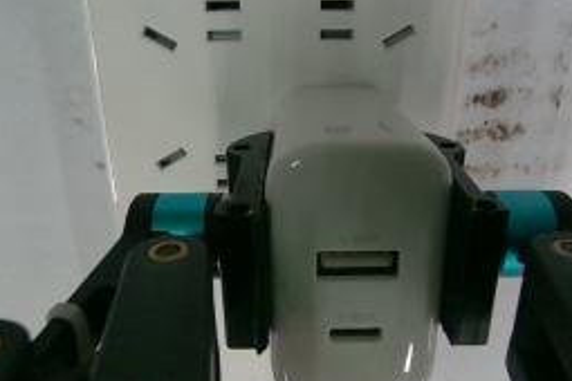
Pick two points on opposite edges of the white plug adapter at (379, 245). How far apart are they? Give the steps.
Real span: about 2.9 cm
Edge pixels: (272, 245), (443, 245)
Span in the image = 443 - 272 = 171 px
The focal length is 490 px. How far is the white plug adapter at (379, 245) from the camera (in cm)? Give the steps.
Depth = focal length * real span / span in the image = 490 * 2.9 / 171 = 8.3 cm
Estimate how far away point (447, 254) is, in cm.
8.5
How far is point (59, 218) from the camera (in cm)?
15.4
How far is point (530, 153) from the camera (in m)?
0.155
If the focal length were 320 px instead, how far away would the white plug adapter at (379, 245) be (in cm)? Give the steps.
Depth = focal length * real span / span in the image = 320 * 2.9 / 171 = 5.4 cm
